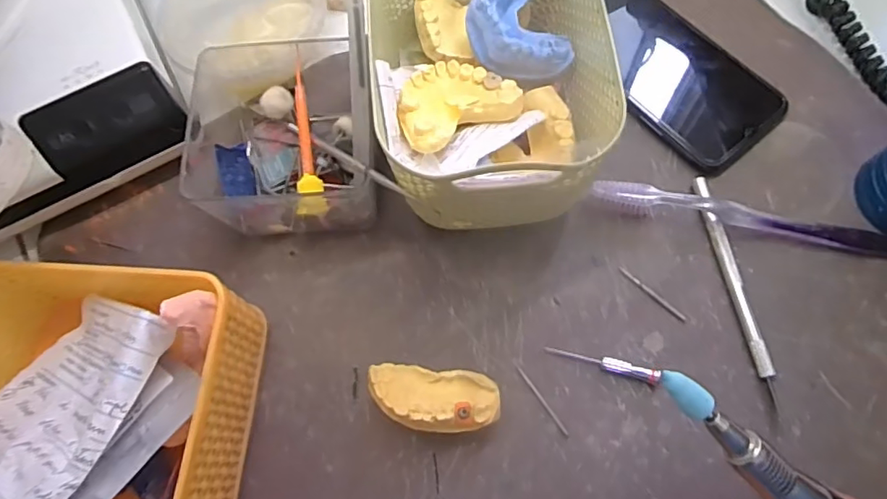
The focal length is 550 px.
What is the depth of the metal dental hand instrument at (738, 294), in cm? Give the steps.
Edges: (695, 177), (777, 410)
Real size ≈ 13.5 cm
Size in the image = √((777 − 695)² + (410 − 177)²) = 247 px
Depth = focal length × real size / size in the image = 550 × 13.5 / 247 = 30.1 cm
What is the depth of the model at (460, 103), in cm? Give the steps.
Edges: (401, 130), (514, 81)
Real size ≈ 6.7 cm
Size in the image = √((514 − 401)² + (130 − 81)²) = 123 px
Depth = focal length × real size / size in the image = 550 × 6.7 / 123 = 30.0 cm
